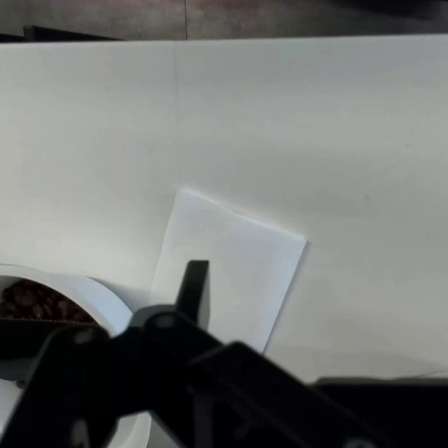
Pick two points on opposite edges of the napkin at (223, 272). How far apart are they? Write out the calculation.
Actual size ≈ 8.2 cm
Endpoints: (162, 246), (284, 298)
Size in pixels = √((284 - 162)² + (298 - 246)²) = 133 px
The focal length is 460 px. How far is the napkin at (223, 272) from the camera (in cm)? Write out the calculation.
Distance = focal length · actual size / size in pixels = 460 · 8.2 / 133 = 28.4 cm
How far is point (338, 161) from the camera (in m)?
0.240
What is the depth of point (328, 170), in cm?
24.3
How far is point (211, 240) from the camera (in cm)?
27.5
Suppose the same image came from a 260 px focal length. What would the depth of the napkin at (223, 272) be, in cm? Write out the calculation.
Distance = focal length · actual size / size in pixels = 260 · 8.2 / 133 = 16.0 cm
